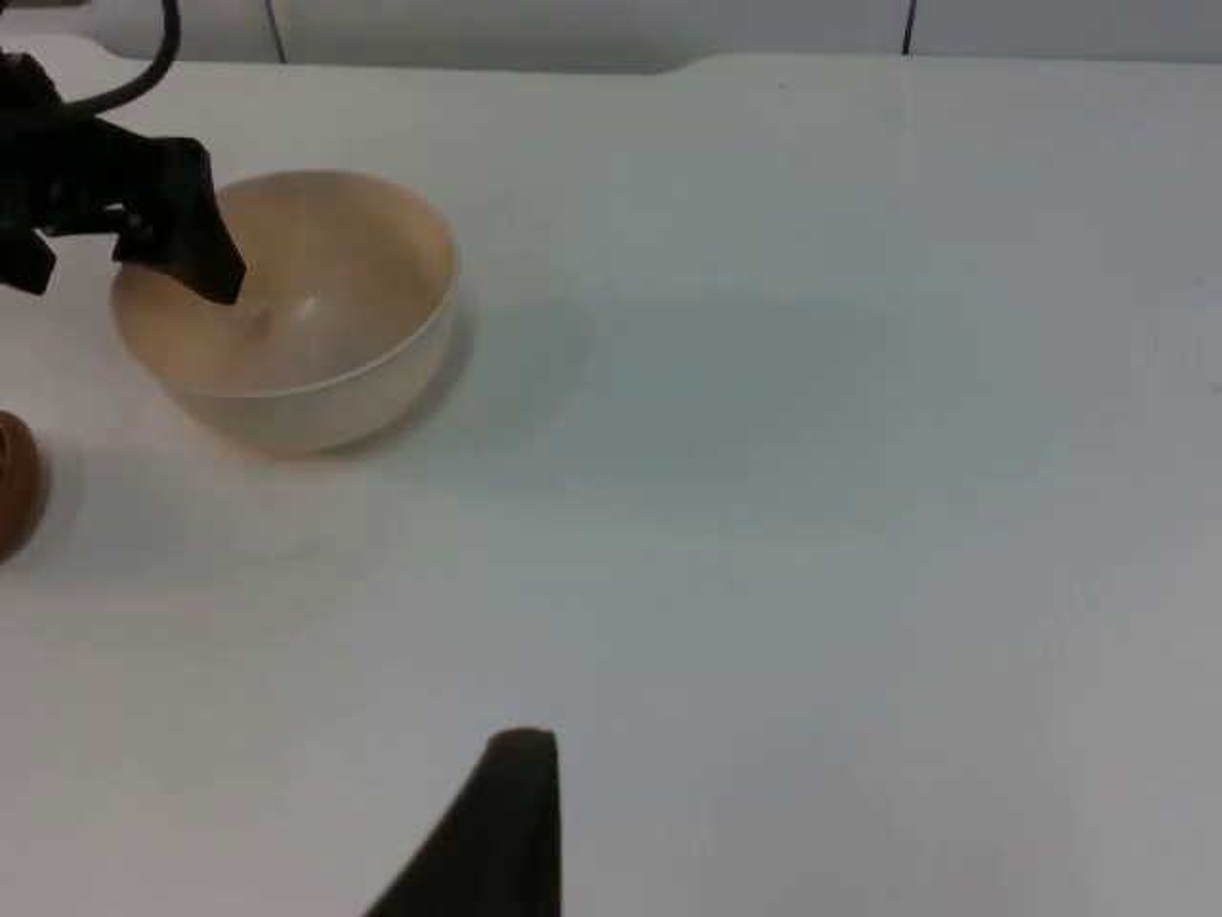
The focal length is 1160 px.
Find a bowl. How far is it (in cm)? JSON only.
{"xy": [333, 339], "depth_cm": 56.3}
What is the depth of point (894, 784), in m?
0.411
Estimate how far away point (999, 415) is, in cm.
52.3
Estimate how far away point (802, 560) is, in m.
0.475
